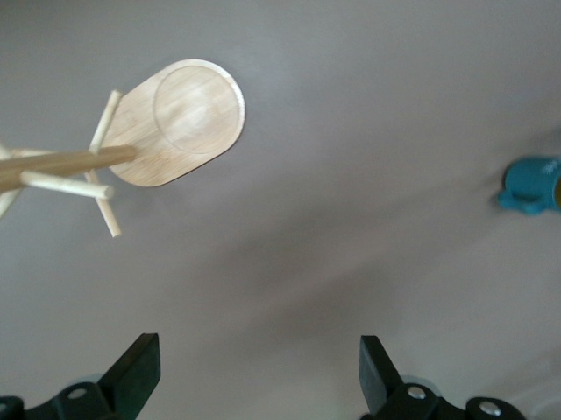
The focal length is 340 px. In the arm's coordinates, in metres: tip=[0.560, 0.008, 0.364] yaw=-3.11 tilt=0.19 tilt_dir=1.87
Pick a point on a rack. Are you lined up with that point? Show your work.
Rack: pixel (188, 117)
Spot straight below the gripper: (263, 191)
Gap right in the picture ≈ -0.098 m
Gap up in the picture ≈ 0.109 m
Picture right, in the arm's axes = (cos(yaw), sin(yaw)) = (cos(-3.11), sin(-3.11)) = (-1.000, -0.032)
Picture up, in the arm's axes = (-sin(yaw), cos(yaw)) = (0.032, -1.000)
Move = gap right × picture right + gap up × picture up = -0.098 × (-1.000, -0.032) + 0.109 × (0.032, -1.000) = (0.101, -0.106) m
Goal = tip + move = (0.560, 0.008) + (0.101, -0.106) = (0.661, -0.098) m
Length of the move = √(0.101² + (-0.106)²) = 0.146 m
Lined up (within 0.02 m)? 0.146 ≥ 0.02, so no
